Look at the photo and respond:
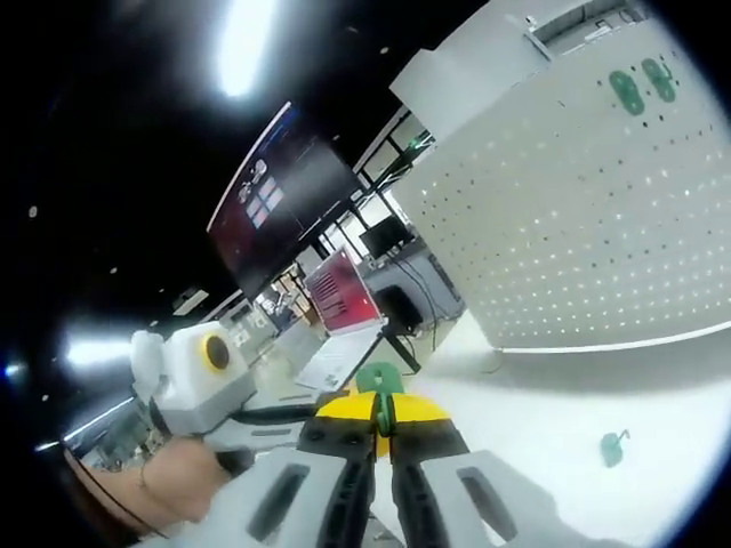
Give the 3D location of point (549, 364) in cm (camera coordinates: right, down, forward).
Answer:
(27.7, 13.7, 30.7)

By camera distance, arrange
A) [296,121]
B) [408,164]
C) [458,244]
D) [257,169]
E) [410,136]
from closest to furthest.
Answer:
[458,244] → [296,121] → [257,169] → [410,136] → [408,164]

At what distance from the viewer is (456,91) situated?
193.7 centimetres

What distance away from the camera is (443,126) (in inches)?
89.99

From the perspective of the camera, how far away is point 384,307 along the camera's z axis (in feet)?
8.62

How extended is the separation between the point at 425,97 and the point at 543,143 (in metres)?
2.83

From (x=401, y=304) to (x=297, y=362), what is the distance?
253.3 centimetres

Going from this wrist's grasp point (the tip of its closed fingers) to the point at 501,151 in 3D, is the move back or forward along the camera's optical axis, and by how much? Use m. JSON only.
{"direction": "forward", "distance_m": 0.089}

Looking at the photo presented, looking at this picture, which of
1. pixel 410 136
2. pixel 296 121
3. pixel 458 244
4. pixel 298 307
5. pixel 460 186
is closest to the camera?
pixel 460 186

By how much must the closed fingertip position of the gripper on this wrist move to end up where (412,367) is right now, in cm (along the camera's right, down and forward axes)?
(11.4, 27.2, 74.6)

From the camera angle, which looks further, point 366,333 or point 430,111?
point 430,111

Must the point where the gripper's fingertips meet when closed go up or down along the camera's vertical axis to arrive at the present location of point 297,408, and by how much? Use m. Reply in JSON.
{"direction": "down", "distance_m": 0.030}

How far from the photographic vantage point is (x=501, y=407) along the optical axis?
0.31m

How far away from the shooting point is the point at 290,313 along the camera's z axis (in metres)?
4.79

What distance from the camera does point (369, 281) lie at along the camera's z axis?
118.34 inches

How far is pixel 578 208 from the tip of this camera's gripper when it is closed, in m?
0.25

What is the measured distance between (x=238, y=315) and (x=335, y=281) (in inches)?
226.15

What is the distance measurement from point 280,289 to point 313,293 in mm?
4598

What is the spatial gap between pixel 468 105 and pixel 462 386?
271.8cm

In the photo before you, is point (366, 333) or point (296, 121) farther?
point (366, 333)

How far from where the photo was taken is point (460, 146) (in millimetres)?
248

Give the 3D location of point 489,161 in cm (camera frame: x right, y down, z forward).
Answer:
(12.7, -13.8, 23.6)

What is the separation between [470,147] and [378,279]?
8.563 ft

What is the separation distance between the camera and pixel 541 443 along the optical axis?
0.671 feet

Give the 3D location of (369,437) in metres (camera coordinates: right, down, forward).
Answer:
(-0.003, 0.051, 0.067)

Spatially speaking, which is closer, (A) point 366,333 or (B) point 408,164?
(A) point 366,333

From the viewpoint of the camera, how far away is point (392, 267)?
2622 millimetres
